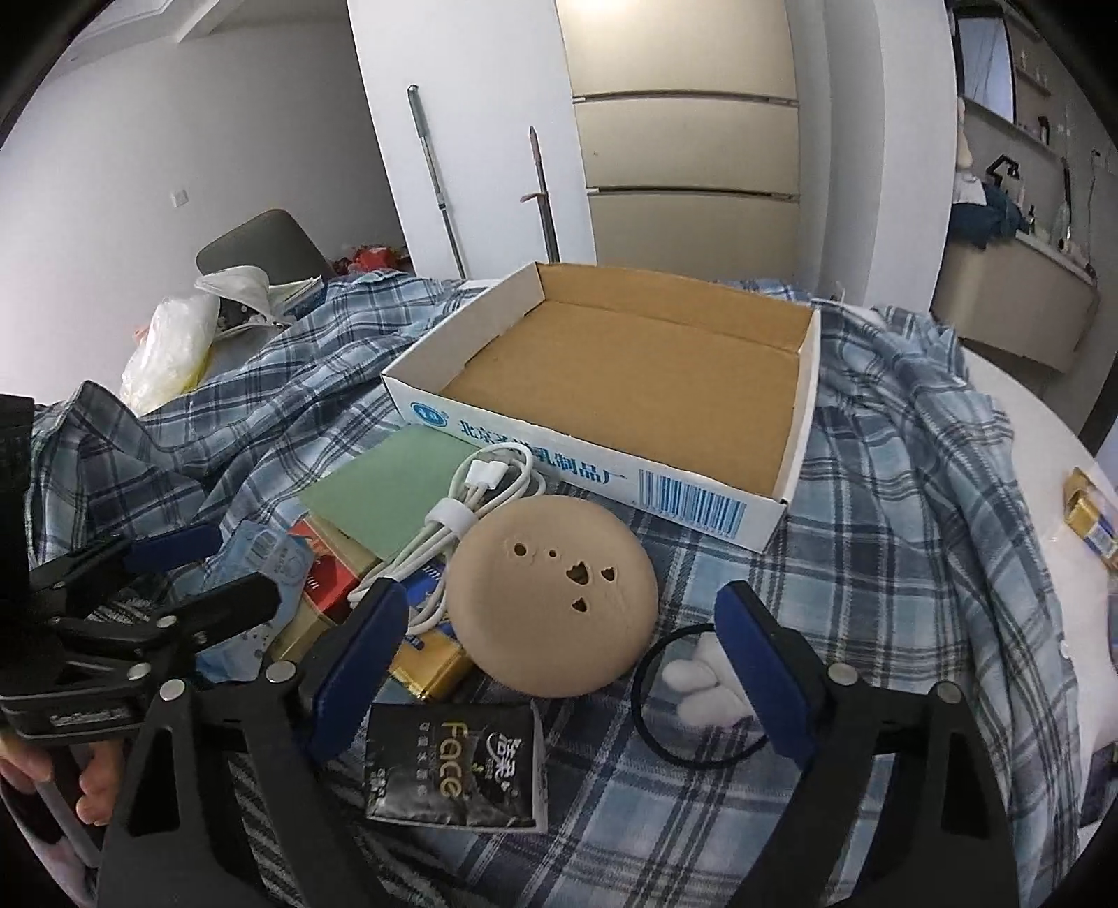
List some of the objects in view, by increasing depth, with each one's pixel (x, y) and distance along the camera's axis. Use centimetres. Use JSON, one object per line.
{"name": "black tissue pack", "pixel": [476, 767], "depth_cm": 11.6}
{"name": "white cotton ball", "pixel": [718, 706], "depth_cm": 11.7}
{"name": "white cotton ball", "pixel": [685, 676], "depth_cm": 12.4}
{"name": "white cotton ball", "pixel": [708, 650], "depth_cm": 14.3}
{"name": "yellow small box", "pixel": [432, 672], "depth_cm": 14.7}
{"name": "beige round silicone pad", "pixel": [549, 596], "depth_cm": 15.4}
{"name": "light blue plastic packet", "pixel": [287, 560], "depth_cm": 16.1}
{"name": "red small box", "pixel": [328, 583], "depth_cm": 17.1}
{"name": "white charging cable", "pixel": [465, 503], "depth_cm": 18.4}
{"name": "white cardboard box", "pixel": [416, 382], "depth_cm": 27.6}

